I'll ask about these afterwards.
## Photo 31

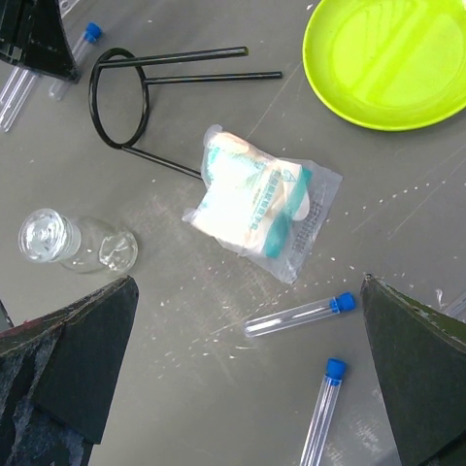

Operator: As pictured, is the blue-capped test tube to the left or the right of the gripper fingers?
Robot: right
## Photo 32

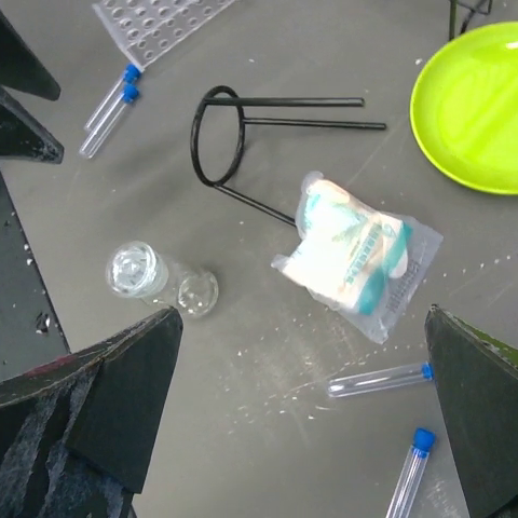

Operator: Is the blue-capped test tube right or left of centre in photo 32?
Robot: left
